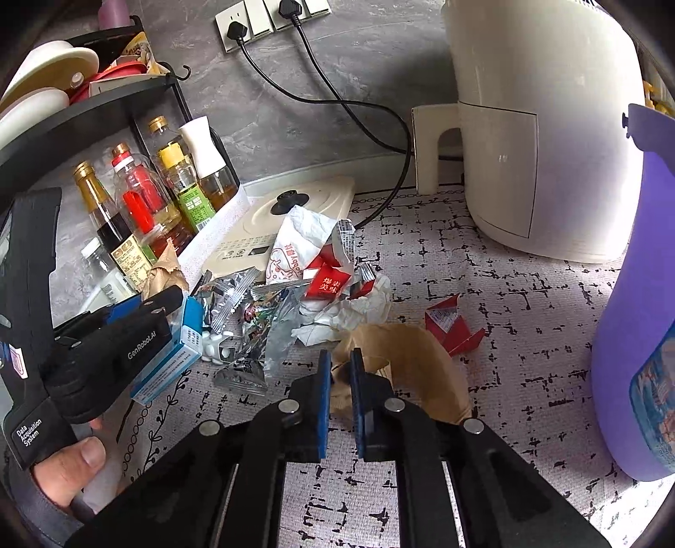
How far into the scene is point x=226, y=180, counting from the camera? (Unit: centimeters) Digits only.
37.8

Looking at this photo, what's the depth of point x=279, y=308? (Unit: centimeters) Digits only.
18.2

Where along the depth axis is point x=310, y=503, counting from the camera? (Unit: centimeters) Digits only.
11.0

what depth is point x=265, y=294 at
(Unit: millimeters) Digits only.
208

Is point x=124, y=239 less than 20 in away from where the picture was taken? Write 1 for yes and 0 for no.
1

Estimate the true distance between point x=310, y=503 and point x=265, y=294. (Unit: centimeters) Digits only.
16.0

